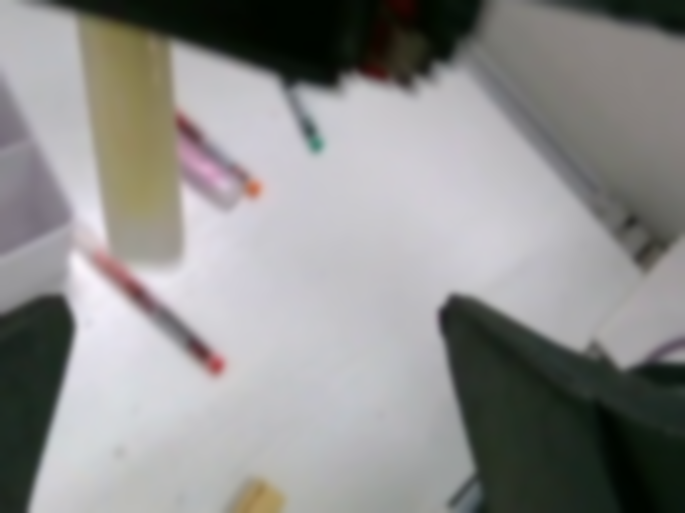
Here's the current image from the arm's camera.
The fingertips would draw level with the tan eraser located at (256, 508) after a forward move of 2.8 centimetres.
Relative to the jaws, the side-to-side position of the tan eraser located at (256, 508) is 0.9 centimetres to the left.
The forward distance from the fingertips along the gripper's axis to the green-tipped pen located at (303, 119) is 32.8 centimetres.
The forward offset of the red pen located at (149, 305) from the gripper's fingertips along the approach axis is 14.6 centimetres.
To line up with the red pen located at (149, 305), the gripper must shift left.
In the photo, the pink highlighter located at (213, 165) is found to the left of the gripper.
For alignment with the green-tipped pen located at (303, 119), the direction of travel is right.
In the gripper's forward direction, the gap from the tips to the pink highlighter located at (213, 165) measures 26.3 centimetres.
